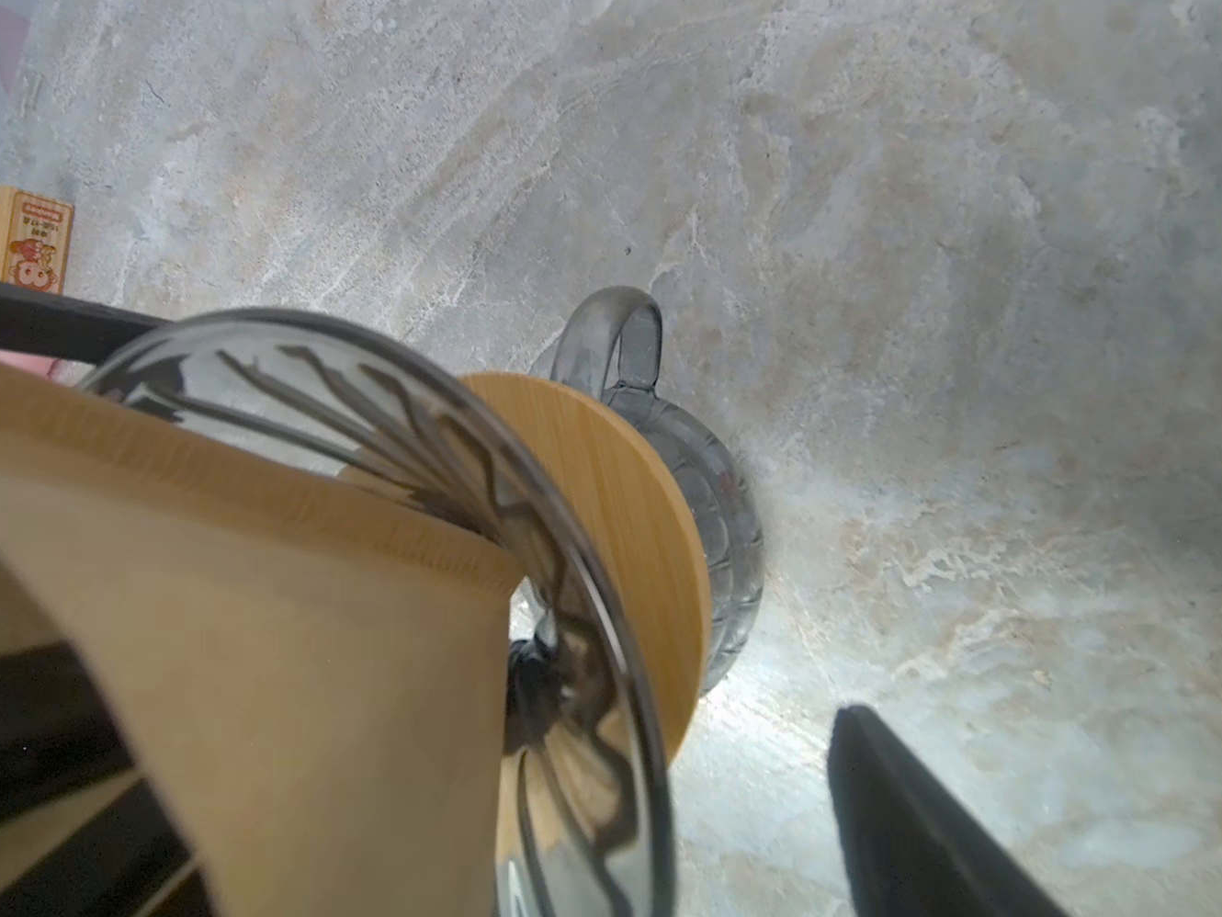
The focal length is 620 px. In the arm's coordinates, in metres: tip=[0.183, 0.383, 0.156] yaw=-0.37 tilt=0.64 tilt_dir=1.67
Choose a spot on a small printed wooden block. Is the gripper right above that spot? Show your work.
Small printed wooden block: at (31, 237)
Spot straight below the gripper: (656, 664)
Gap right in the image ≈ -0.359 m
Gap up in the image ≈ 0.148 m
Image right, in the arm's axes = (cos(yaw), sin(yaw)) = (cos(-0.37), sin(-0.37)) = (0.932, -0.362)
Image up, in the arm's axes = (-sin(yaw), cos(yaw)) = (0.362, 0.932)
Move = gap right × image right + gap up × image up = -0.359 × (0.932, -0.362) + 0.148 × (0.362, 0.932) = (-0.281, 0.268) m
Goal = tip + move = (0.183, 0.383) + (-0.281, 0.268) = (-0.098, 0.651) m
Distance to move = √((-0.281)² + 0.268²) = 0.388 m
Lined up (within 0.02 m)? 0.388 ≥ 0.02, so no
